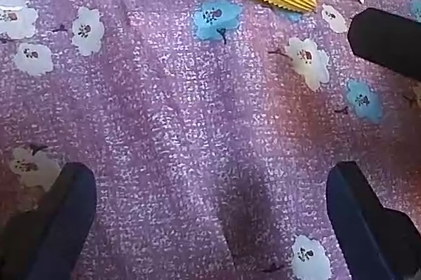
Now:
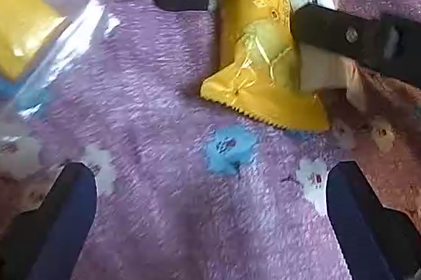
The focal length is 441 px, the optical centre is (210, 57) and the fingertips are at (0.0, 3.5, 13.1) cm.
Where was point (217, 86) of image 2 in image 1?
out of view
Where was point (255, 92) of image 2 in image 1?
out of view
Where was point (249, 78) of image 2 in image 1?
out of view
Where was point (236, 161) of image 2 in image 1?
[222, 28]
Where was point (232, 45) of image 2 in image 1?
out of view
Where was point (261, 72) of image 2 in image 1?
out of view
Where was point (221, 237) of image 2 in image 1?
[207, 99]
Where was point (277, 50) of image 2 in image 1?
out of view
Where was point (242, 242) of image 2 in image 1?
[228, 102]
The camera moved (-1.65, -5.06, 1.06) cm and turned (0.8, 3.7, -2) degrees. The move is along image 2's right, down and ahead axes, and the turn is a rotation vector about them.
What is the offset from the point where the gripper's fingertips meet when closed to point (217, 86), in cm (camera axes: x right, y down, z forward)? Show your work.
Same point in image 1: out of view, so can't triangulate
Estimated depth ≈ 17.1 cm
Right of the camera = (x − centre x) × depth / focal length = (217 − 210) × 17.1 / 441 = 0.3 cm
Down from the camera = (y − centre y) × depth / focal length = (86 − 57) × 17.1 / 441 = 1.1 cm
From the fingertips = (right, down, depth) − fingertips = (0.3, 1.1, 17.1) − (0.0, 3.5, 13.1) = (0.3, -2.4, 4.0) cm
Between the fingers? no
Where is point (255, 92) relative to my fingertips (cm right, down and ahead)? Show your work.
Same point in image 1: out of view, so can't triangulate
Estimated depth ≈ 17.6 cm
Right of the camera = (x − centre x) × depth / focal length = (255 − 210) × 17.6 / 441 = 1.8 cm
Down from the camera = (y − centre y) × depth / focal length = (92 − 57) × 17.6 / 441 = 1.4 cm
From the fingertips = (right, down, depth) − fingertips = (1.8, 1.4, 17.6) − (0.0, 3.5, 13.1) = (1.8, -2.1, 4.5) cm
Between the fingers? no
